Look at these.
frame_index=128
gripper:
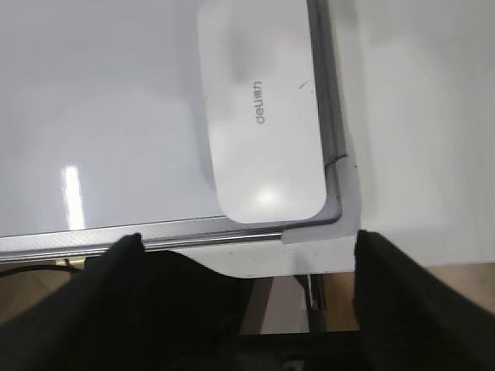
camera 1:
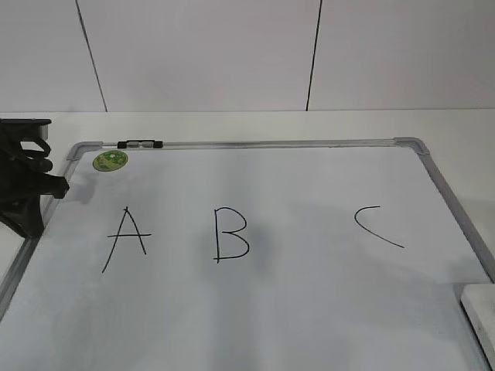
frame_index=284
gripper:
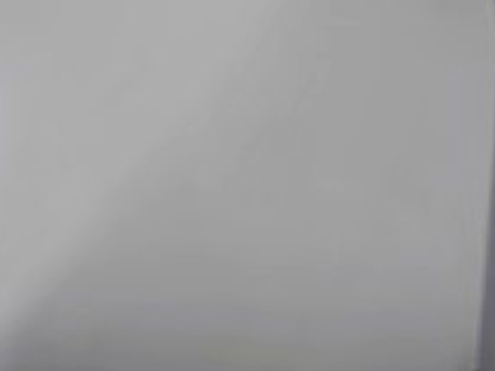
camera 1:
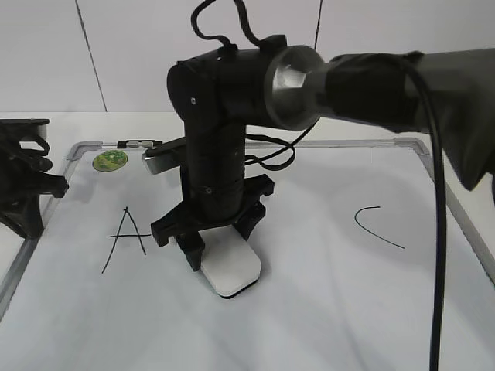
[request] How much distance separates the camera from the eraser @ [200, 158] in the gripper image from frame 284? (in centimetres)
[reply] 9.4
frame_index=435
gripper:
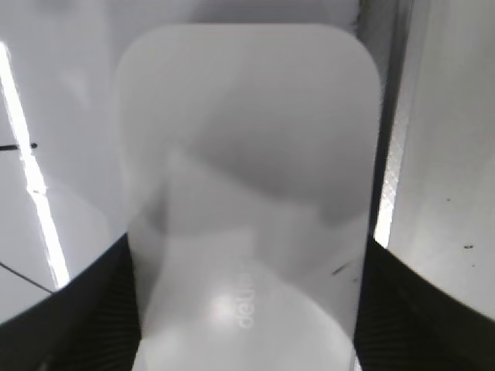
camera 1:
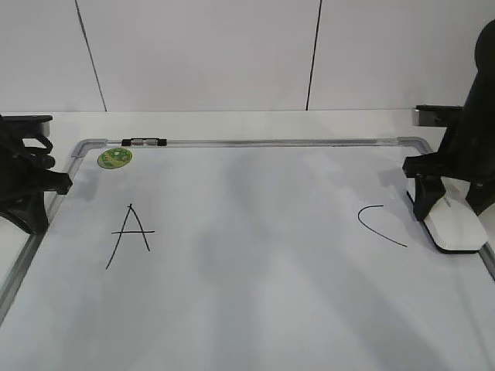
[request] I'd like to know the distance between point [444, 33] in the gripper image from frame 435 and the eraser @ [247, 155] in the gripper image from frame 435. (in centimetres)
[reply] 7.1
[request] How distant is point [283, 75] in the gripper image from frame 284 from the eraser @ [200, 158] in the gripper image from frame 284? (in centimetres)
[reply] 1.3
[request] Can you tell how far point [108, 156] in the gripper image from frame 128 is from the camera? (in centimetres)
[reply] 27.7
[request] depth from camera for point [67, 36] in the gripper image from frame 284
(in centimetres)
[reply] 9.1
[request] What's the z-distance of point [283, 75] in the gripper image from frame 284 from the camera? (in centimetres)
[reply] 9.2
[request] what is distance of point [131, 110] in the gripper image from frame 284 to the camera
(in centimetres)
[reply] 9.3
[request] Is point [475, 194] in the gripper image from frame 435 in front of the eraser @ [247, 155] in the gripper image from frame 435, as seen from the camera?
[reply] No
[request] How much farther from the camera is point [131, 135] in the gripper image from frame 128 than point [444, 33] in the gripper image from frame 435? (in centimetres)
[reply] 16.1
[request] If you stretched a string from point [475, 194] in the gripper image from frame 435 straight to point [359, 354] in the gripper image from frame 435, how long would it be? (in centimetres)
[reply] 7.4
